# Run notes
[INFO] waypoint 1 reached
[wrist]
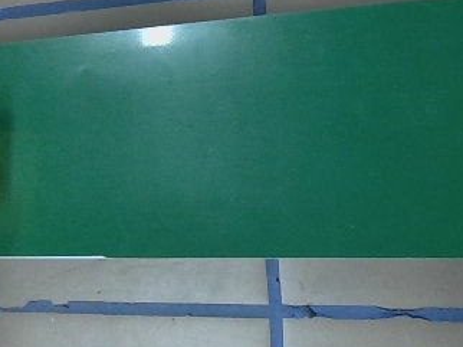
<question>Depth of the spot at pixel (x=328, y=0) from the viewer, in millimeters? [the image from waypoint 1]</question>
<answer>465 millimeters.</answer>
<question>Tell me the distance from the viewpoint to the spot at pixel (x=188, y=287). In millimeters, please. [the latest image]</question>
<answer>520 millimeters.</answer>
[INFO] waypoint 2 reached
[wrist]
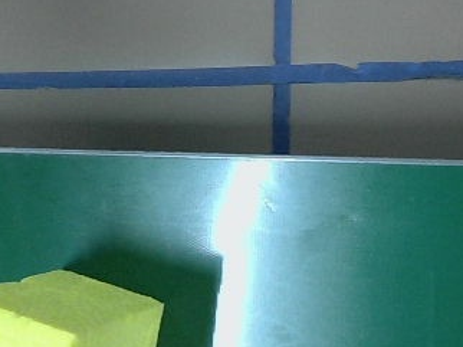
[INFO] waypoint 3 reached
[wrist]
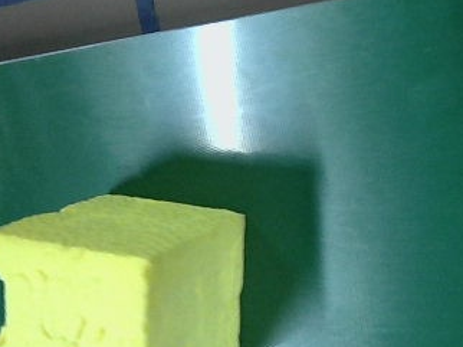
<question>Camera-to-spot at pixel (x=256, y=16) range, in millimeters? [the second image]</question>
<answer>356 millimeters.</answer>
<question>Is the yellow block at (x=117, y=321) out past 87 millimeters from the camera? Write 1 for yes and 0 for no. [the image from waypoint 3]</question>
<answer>1</answer>
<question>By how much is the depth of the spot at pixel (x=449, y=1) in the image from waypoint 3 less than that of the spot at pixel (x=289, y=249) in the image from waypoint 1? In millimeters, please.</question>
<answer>218 millimeters.</answer>
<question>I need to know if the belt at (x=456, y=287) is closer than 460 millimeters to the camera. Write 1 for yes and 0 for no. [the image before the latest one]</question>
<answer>1</answer>
